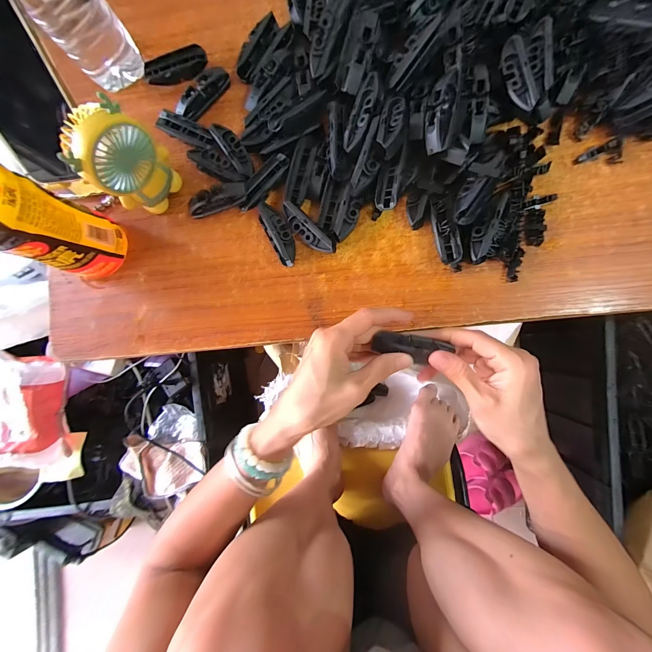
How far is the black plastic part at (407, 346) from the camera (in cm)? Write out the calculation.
Edge pixels: (374, 334), (454, 352)
Physical size ≈ 7.0 cm
Size in pixels = √((454 − 374)² + (352 − 334)²) = 82 px
Focal length ≈ 300 px
Distance = focal length × physical size ÷ size in pixels = 300 × 7.0 ÷ 82 = 25.6 cm
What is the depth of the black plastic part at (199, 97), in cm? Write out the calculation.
Edge pixels: (226, 70), (181, 116)
Physical size ≈ 7.1 cm
Size in pixels = √((226 − 181)² + (116 − 70)²) = 64 px
Distance = focal length × physical size ÷ size in pixels = 300 × 7.1 ÷ 64 = 33.3 cm
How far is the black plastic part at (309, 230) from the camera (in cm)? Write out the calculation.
Edge pixels: (283, 204), (333, 252)
Physical size ≈ 7.2 cm
Size in pixels = √((333 − 283)² + (252 − 204)²) = 69 px
Distance = focal length × physical size ÷ size in pixels = 300 × 7.2 ÷ 69 = 31.3 cm
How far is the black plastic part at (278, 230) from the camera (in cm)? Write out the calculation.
Edge pixels: (261, 202), (294, 263)
Physical size ≈ 7.3 cm
Size in pixels = √((294 − 261)² + (263 − 202)²) = 69 px
Distance = focal length × physical size ÷ size in pixels = 300 × 7.3 ÷ 69 = 31.7 cm
